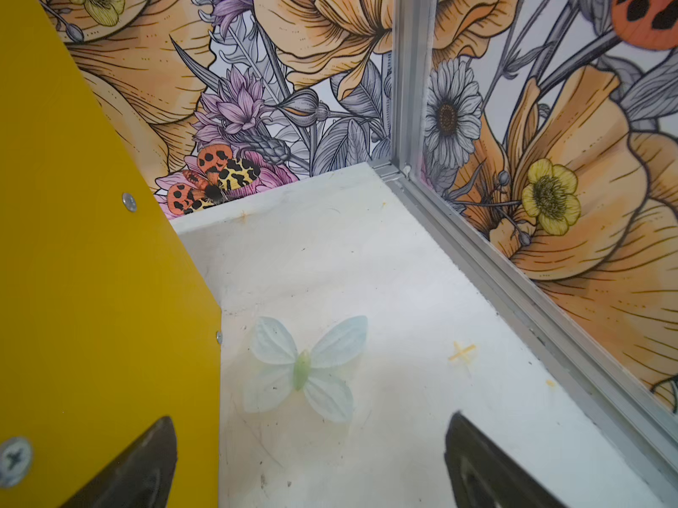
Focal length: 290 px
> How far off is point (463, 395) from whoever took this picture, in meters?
0.201 m.
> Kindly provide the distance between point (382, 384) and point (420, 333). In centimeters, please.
5.3 cm.
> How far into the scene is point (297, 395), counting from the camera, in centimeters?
20.8 cm.
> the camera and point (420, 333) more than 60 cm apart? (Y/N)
N.
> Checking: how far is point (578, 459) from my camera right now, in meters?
0.172 m.
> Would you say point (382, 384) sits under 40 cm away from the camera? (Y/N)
Y.
